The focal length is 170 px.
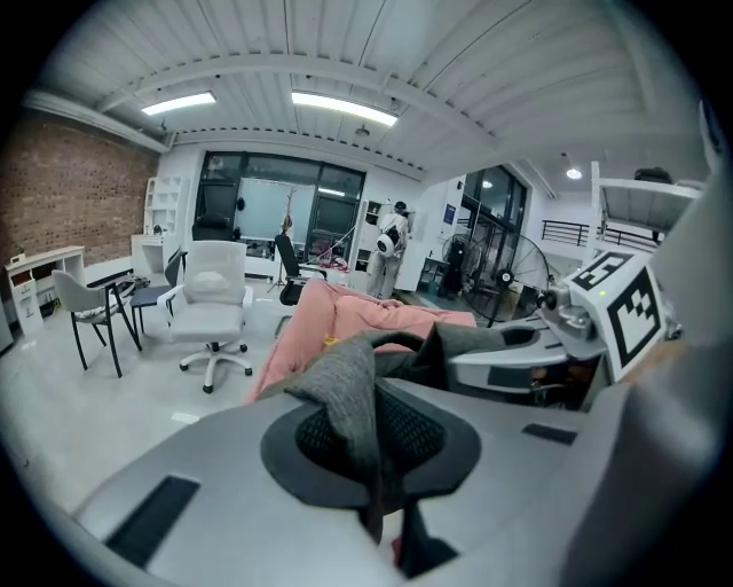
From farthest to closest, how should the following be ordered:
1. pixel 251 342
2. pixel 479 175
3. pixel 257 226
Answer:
pixel 479 175 → pixel 257 226 → pixel 251 342

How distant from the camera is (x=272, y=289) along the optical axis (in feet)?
9.663

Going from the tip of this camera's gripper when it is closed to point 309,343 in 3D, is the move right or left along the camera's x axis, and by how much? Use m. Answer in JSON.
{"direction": "left", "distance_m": 0.181}

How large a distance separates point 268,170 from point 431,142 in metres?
3.271

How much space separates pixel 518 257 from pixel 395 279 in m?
5.596

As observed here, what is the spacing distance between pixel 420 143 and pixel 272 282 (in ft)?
12.516

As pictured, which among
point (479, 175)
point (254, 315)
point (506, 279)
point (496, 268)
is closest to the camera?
point (506, 279)

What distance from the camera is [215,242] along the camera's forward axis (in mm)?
1026

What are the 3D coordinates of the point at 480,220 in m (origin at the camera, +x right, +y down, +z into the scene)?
(3.542, -2.235, 4.546)

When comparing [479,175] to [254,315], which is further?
[479,175]

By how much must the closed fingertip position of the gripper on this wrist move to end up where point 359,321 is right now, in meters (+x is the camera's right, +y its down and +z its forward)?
(-0.031, 0.044, 0.474)

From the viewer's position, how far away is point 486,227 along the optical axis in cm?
466.3

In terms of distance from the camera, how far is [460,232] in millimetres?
4542

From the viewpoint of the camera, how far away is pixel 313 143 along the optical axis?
268.9 centimetres

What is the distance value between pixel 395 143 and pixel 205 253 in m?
3.316

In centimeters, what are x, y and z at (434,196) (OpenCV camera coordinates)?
(164.7, -230.6, 366.5)

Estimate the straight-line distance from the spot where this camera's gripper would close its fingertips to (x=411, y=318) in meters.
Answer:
0.505

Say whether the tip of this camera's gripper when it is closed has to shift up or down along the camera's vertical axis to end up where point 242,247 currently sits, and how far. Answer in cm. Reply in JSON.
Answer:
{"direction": "up", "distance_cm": 40.3}

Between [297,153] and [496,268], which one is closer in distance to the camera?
[297,153]

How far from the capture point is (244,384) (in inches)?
40.55

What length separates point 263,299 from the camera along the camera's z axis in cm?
246.1

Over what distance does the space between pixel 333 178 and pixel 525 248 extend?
686.5cm

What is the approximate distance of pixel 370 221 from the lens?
312.8 centimetres

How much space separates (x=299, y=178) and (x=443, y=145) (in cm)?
289.9

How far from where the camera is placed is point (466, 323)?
56.1cm

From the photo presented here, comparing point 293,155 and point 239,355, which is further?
point 293,155

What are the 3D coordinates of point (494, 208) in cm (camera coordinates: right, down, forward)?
(423.4, -280.2, 459.8)
